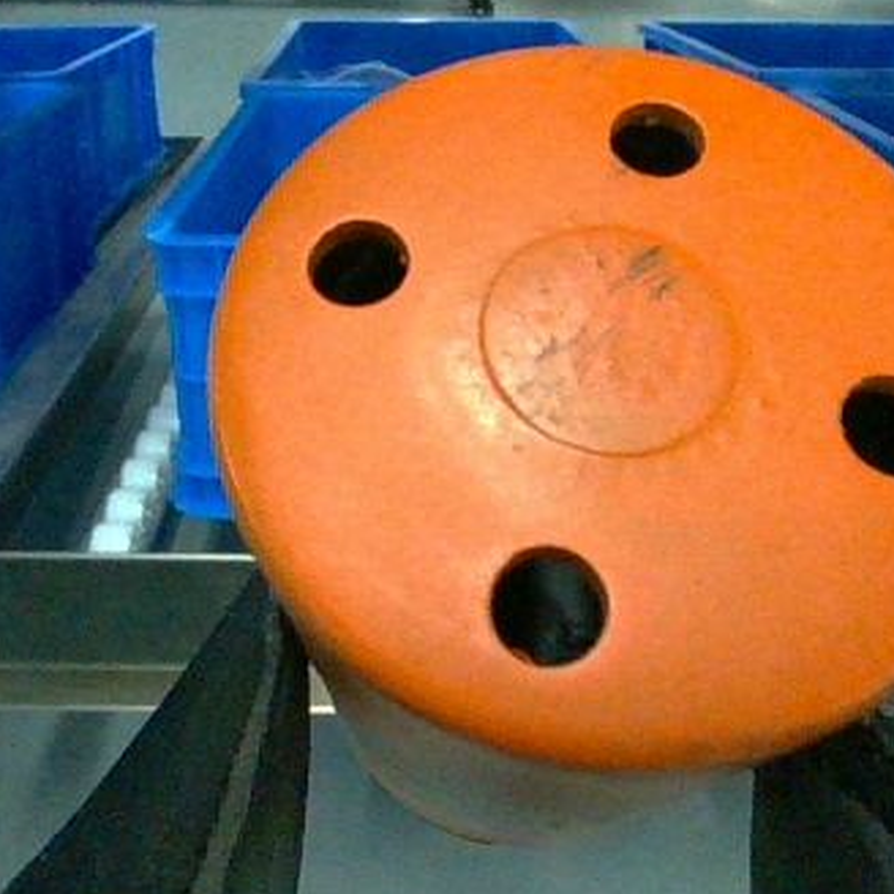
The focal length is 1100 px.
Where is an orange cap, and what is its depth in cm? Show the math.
Pixel: (614, 396)
Edge pixels: (615, 50), (615, 767)
Span in the image = 767 - 50 = 717 px
Actual span ≈ 4.5 cm
Distance = focal length * actual span / span in the image = 1100 * 4.5 / 717 = 6.9 cm
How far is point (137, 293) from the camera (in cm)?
93.8
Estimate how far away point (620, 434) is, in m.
0.064
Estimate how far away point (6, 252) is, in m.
0.770
